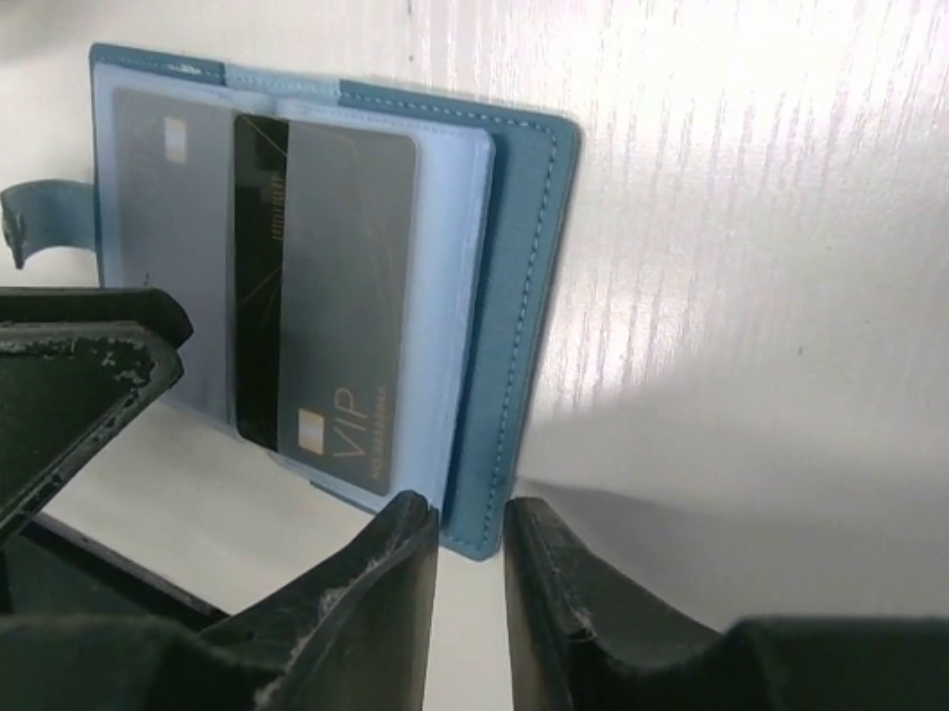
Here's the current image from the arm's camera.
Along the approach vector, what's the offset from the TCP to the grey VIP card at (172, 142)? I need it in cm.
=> 9.1 cm
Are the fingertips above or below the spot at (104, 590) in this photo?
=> Above
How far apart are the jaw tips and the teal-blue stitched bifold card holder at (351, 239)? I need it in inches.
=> 2.7 in
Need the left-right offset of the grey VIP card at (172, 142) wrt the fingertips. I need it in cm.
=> 7.9 cm left
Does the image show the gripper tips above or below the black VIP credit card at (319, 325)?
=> Below
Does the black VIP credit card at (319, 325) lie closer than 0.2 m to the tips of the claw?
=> Yes
